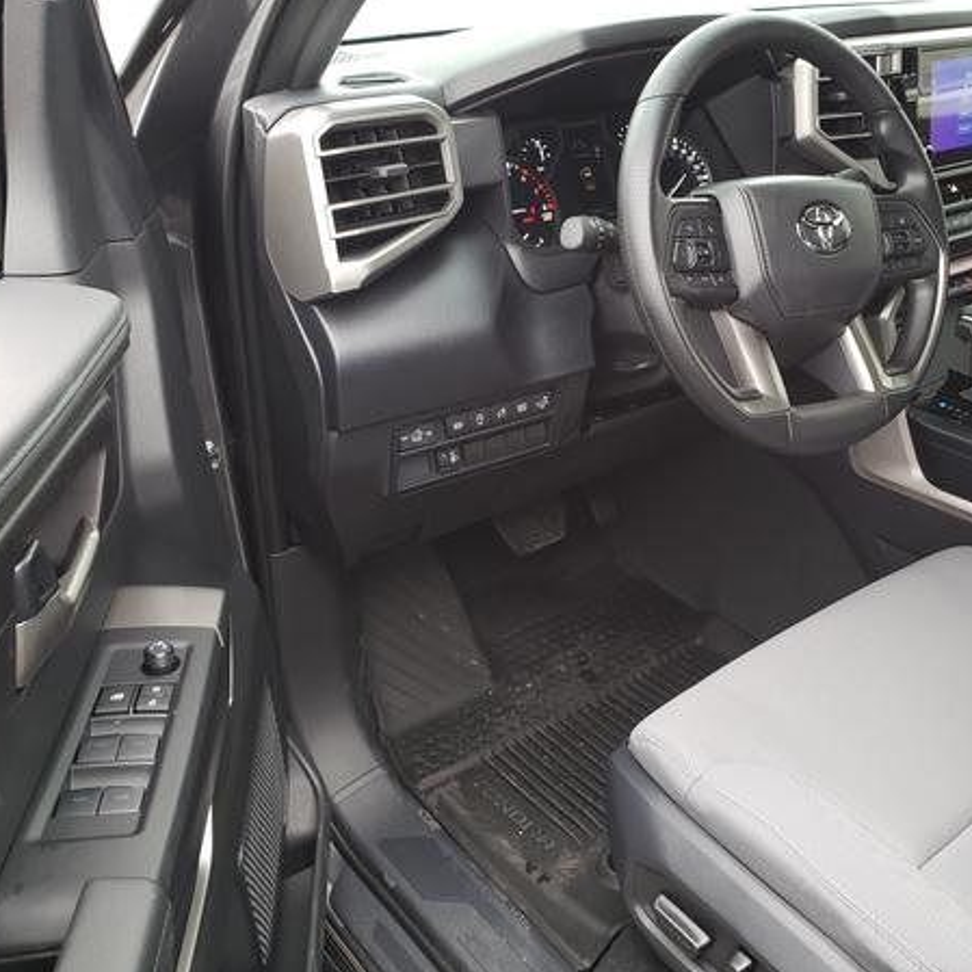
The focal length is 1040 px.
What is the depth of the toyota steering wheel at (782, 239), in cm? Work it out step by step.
Edge pixels: (788, 15), (788, 455)
True span ≈ 39.5 cm
Span in the image = 455 − 15 = 440 px
Depth = focal length × true span ÷ span in the image = 1040 × 39.5 ÷ 440 = 93.4 cm
